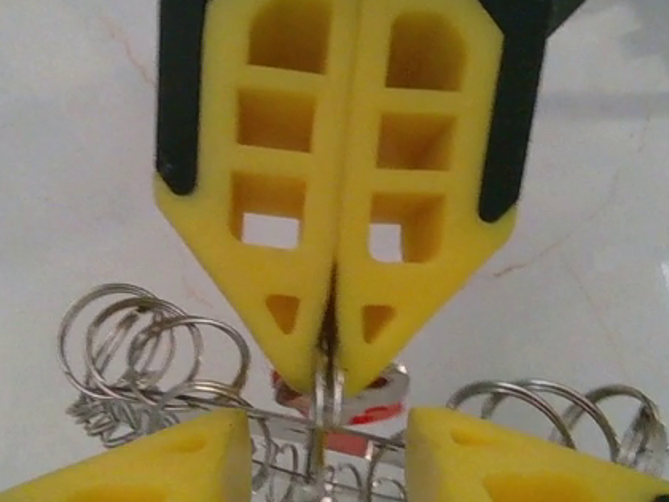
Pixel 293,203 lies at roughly 3.7 inches from the camera.
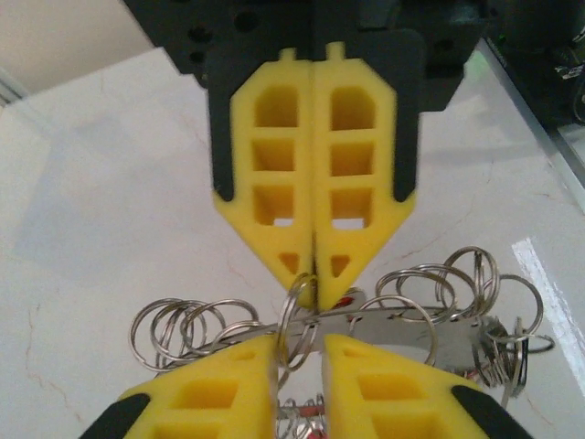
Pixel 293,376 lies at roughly 9.7 inches from the camera.
